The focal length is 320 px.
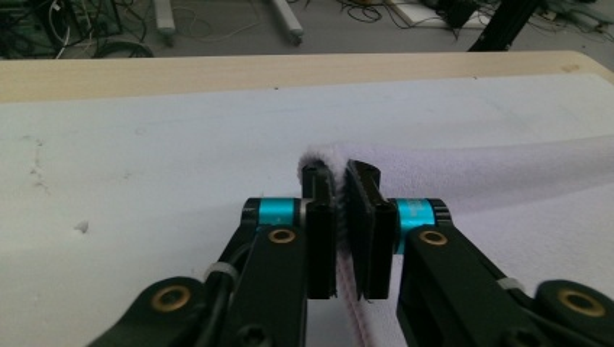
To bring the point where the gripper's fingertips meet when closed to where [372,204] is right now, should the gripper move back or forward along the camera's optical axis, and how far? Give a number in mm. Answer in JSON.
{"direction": "back", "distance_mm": 32}

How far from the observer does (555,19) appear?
243.8cm

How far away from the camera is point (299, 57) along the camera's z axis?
0.290 m

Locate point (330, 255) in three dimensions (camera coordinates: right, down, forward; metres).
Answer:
(0.006, 0.021, 0.081)

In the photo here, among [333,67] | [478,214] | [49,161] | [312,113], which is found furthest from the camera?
[333,67]

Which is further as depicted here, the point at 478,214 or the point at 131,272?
the point at 478,214

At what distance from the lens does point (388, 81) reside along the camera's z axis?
27.2 cm

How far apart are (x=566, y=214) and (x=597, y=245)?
0.023 metres

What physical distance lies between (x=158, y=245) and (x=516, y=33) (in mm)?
1309

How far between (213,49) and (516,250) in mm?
1416

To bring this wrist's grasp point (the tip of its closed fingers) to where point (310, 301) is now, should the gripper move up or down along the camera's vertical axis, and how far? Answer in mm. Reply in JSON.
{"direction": "down", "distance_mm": 51}

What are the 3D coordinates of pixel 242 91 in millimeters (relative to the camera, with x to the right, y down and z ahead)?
(-47, -59, 227)

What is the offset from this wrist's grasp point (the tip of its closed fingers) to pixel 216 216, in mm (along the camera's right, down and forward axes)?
(-56, 14, 46)

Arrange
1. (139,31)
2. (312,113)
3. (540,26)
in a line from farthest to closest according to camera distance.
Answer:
1. (540,26)
2. (139,31)
3. (312,113)

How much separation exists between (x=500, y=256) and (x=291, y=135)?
143 mm

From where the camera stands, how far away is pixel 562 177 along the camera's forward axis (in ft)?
0.713

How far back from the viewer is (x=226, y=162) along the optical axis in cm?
18.2

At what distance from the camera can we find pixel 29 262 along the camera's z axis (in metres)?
0.130

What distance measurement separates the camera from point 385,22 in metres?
1.884

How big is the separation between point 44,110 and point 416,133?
0.784 ft

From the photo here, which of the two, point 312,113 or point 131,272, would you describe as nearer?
point 131,272

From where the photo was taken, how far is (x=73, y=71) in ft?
0.729

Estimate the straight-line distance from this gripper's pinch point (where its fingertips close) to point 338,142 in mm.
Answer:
100

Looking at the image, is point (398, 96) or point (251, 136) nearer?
point (251, 136)

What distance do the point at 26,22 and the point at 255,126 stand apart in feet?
4.546

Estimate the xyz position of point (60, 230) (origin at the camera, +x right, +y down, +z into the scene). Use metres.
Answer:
(-0.111, 0.026, 0.140)

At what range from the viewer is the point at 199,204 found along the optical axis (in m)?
0.162
